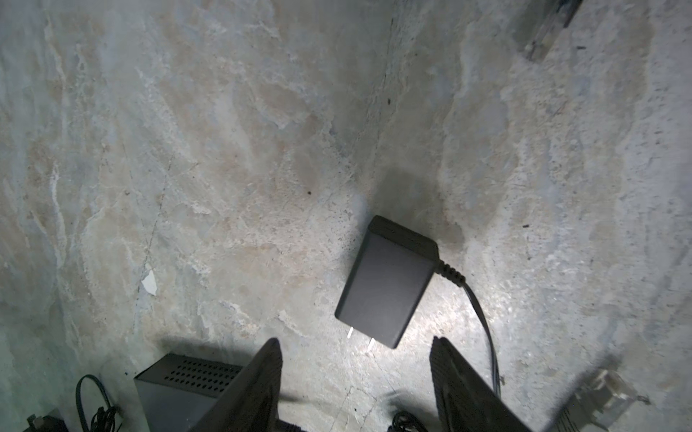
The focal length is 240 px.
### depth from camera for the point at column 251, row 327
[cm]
approximately 17.3cm

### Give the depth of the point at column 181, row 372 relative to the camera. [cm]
approximately 18.2cm

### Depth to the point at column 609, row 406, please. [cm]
approximately 11.1cm

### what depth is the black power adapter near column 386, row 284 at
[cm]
approximately 11.1cm

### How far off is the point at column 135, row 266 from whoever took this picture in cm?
approximately 19.0cm

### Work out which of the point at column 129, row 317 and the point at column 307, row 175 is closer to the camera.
the point at column 307, row 175

